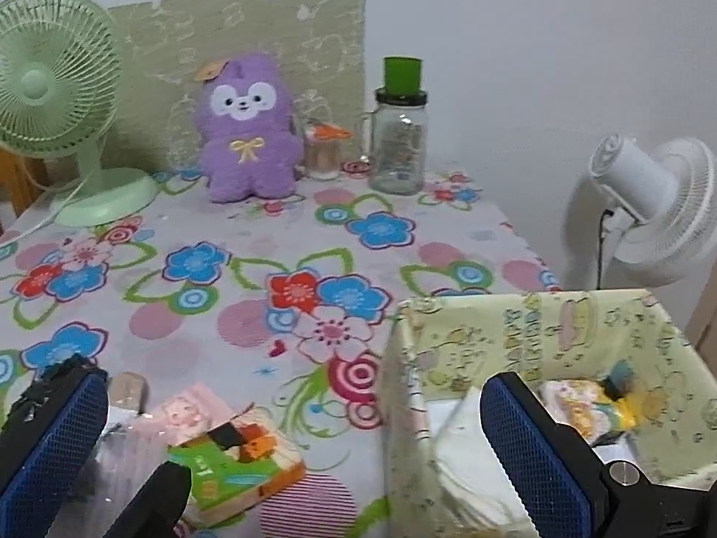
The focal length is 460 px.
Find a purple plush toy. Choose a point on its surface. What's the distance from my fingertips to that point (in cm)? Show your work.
Where the fingertips would meet: at (296, 371), depth ≈ 12.9 cm
Purple plush toy: at (253, 151), depth ≈ 59.7 cm
Ahead = object depth - fingertip depth = 59.7 - 12.9 = 46.8 cm
Right of the fingertips ≈ -5.4 cm
Down from the fingertips ≈ -16.3 cm
Distance = √(ahead² + right² + down²) = √(46.8² + (-5.4)² + (-16.3)²) = 49.9 cm
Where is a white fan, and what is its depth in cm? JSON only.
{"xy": [673, 198], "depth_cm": 56.7}
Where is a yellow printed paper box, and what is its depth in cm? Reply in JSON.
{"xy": [449, 344], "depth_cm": 27.1}
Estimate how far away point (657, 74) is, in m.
0.66
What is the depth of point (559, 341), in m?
0.27
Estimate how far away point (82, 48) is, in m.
0.44
